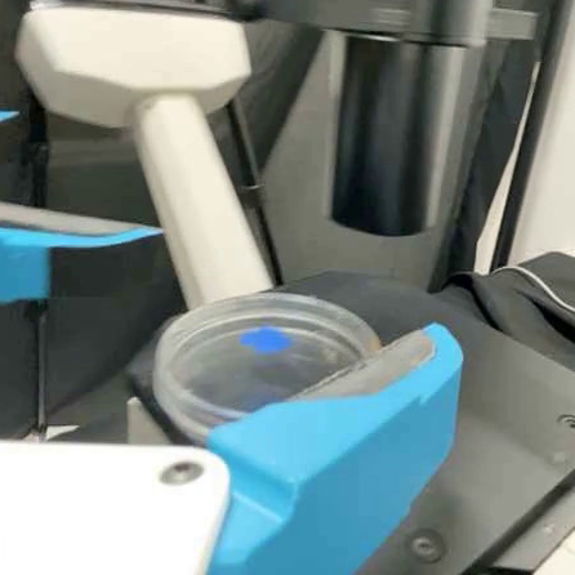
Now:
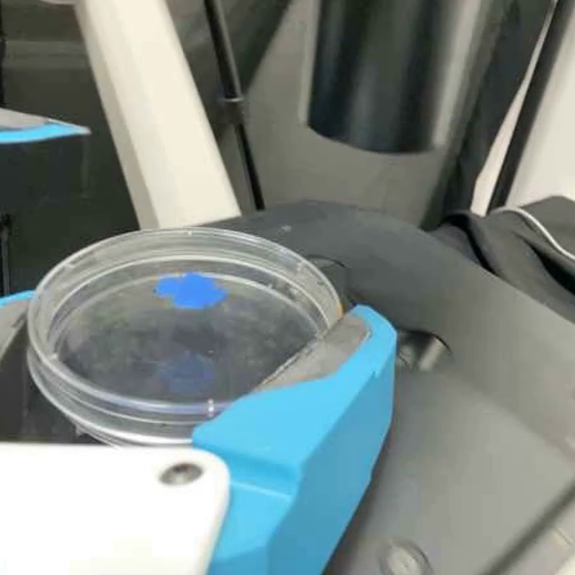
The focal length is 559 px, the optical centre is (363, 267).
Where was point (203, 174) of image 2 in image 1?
[240, 258]
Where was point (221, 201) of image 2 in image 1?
[256, 279]
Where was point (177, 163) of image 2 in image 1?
[219, 250]
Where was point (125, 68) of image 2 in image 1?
[176, 177]
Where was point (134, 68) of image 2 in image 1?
[183, 177]
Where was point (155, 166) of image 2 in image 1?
[202, 254]
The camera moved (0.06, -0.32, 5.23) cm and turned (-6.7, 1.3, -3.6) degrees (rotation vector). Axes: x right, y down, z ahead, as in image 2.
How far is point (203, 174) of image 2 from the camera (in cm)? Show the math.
Same point in image 1: (240, 258)
Lens distortion: small
With the camera's turn undone = (240, 258) rotated by (6.7, -1.3, 3.6) degrees = (228, 184)
Disparity in x = 228 - 203 = 25 px
Pixels from centre = 228 - 363 = -135 px
Depth = (focal length · move right - pixels from centre · move ahead) / disparity = (559 · 0.06 - (-135) · 5.23) / 25 = (33.54 - (-706.05)) / 25 = 739.59 / 25 = 29.6 cm
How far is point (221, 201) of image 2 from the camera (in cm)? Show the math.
Same point in image 1: (256, 279)
Lens distortion: small
With the camera's turn undone = (256, 279) rotated by (6.7, -1.3, 3.6) degrees = (244, 206)
Disparity in x = 244 - 221 = 23 px
Pixels from centre = 244 - 363 = -119 px
Depth = (focal length · move right - pixels from centre · move ahead) / disparity = (559 · 0.06 - (-119) · 5.23) / 23 = (33.54 - (-622.37)) / 23 = 655.91 / 23 = 28.5 cm
